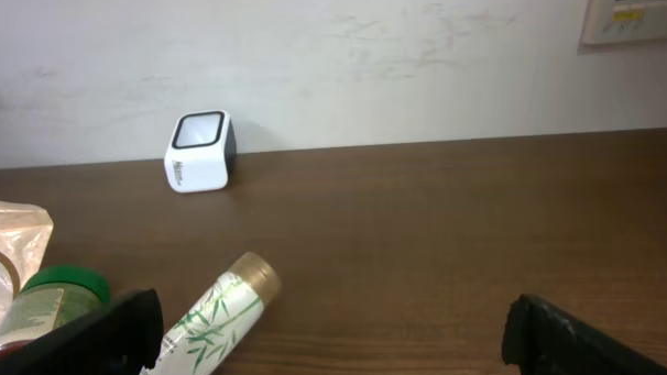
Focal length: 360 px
| the spot at column 295, row 313 observed depth | 320 mm |
| estimated depth of the spot at column 416, row 318 | 304 mm |
| dist the spot at column 295, row 313 to the spot at column 416, row 318 | 105 mm |
| the spot at column 296, row 129 z-depth | 626 mm |
| the spot at column 364, row 315/the spot at column 229, row 32 farther from lens | the spot at column 229, row 32 |
| viewer distance to the spot at column 482, row 246 | 374 mm |
